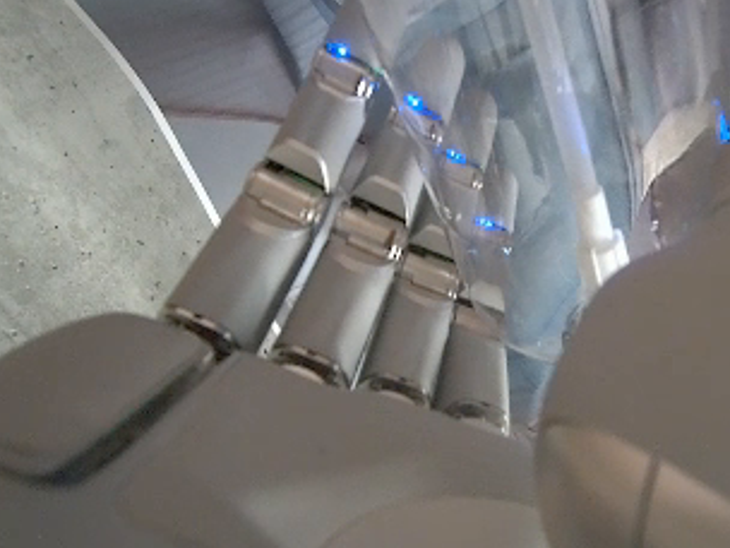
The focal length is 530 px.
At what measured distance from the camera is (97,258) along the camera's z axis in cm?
51.3

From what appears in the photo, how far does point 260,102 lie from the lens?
0.454m

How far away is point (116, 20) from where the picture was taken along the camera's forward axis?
0.422 meters

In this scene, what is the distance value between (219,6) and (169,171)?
22.7 cm

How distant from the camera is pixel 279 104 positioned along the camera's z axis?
18.27 inches

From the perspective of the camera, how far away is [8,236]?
1.497ft

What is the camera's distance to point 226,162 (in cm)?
43.1

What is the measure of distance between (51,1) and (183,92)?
25.5 cm

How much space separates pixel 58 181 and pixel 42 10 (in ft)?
0.545

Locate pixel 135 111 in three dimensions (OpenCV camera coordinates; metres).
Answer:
(-0.233, -0.159, 0.618)

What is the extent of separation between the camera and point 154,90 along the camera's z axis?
16.22 inches

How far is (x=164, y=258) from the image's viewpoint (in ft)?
1.888

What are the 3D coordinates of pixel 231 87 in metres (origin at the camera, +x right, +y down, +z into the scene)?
(-0.099, -0.134, 0.441)

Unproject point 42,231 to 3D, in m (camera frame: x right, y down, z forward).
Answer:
(-0.246, -0.031, 0.479)

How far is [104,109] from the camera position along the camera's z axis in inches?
22.94
